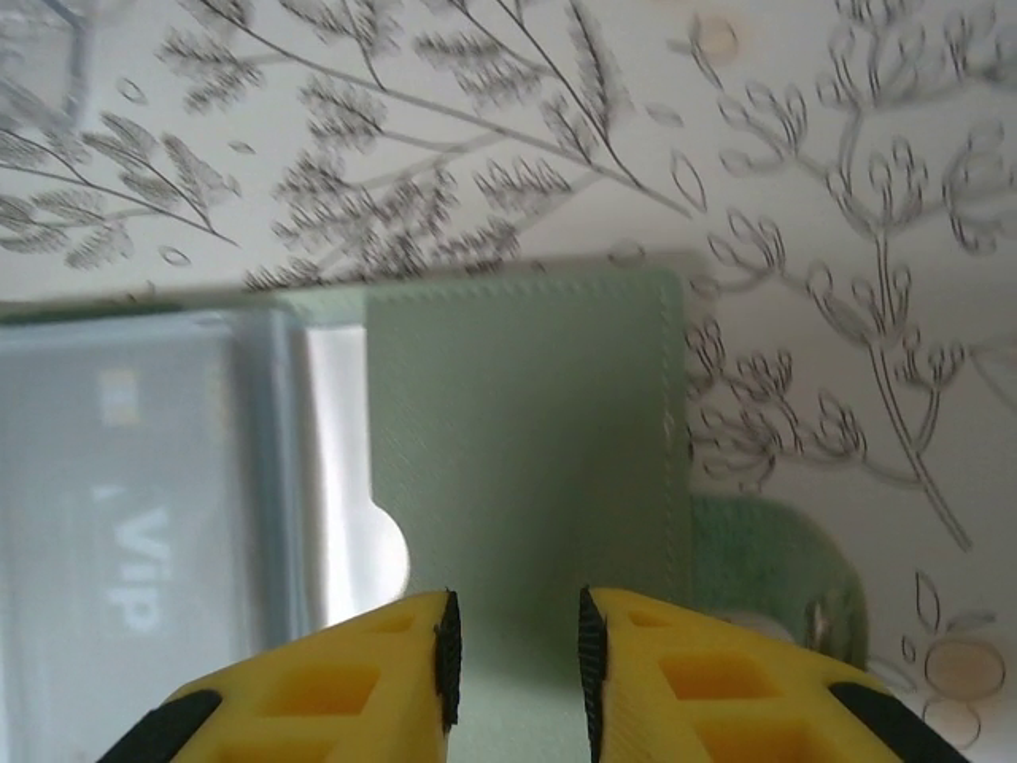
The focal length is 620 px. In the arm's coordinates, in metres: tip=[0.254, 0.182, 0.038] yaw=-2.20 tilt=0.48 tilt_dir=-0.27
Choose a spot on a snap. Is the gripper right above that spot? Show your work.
Snap: at (779, 573)
Where the gripper would land: (543, 567)
Offset right in the image ≈ 0.044 m
Offset up in the image ≈ 0.000 m
Image right, in the arm's axes = (cos(yaw), sin(yaw)) = (cos(-2.20), sin(-2.20)) = (-0.589, -0.808)
Image up, in the arm's axes = (-sin(yaw), cos(yaw)) = (0.808, -0.589)
Move = offset right × image right + offset up × image up = 0.044 × (-0.589, -0.808) + 0.000 × (0.808, -0.589) = (-0.026, -0.036) m
New position = tip + move = (0.254, 0.182) + (-0.026, -0.036) = (0.228, 0.146) m
Length of the move = √((-0.026)² + (-0.036)²) = 0.044 m
Lined up (within 0.02 m)? 0.044 ≥ 0.02, so no
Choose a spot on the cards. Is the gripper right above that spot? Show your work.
Cards: at (145, 525)
Where the gripper would land: (543, 567)
Offset right in the image ≈ -0.080 m
Offset up in the image ≈ 0.008 m
Image right, in the arm's axes = (cos(yaw), sin(yaw)) = (cos(-2.20), sin(-2.20)) = (-0.589, -0.808)
Image up, in the arm's axes = (-sin(yaw), cos(yaw)) = (0.808, -0.589)
Move = offset right × image right + offset up × image up = -0.080 × (-0.589, -0.808) + 0.008 × (0.808, -0.589) = (0.054, 0.060) m
New position = tip + move = (0.254, 0.182) + (0.054, 0.060) = (0.308, 0.242) m
Length of the move = √(0.054² + 0.060²) = 0.081 m
Lined up (within 0.02 m)? 0.081 ≥ 0.02, so no
